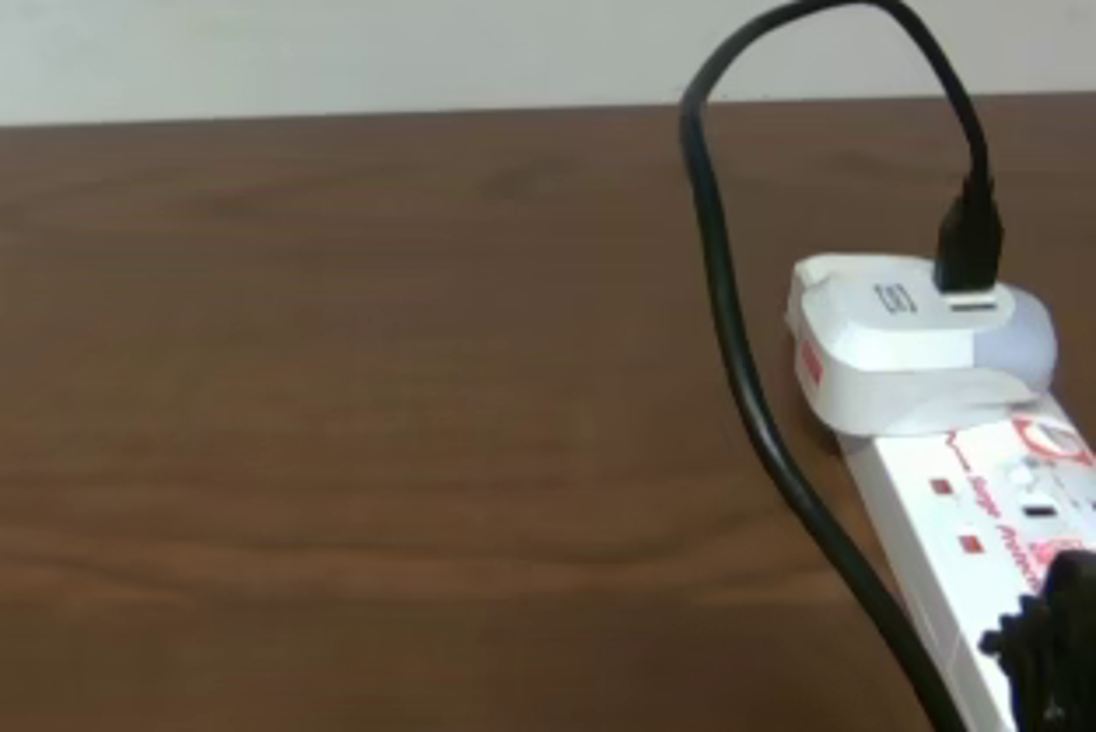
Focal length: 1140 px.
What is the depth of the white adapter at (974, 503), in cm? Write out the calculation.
Actual span ≈ 6.8 cm
Edges: (883, 549), (1087, 447)
Span in the image = √((1087 - 883)² + (549 - 447)²) = 228 px
Depth = focal length × actual span / span in the image = 1140 × 6.8 / 228 = 34.0 cm
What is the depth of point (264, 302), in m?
0.464
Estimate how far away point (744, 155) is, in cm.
54.6
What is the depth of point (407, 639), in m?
0.310
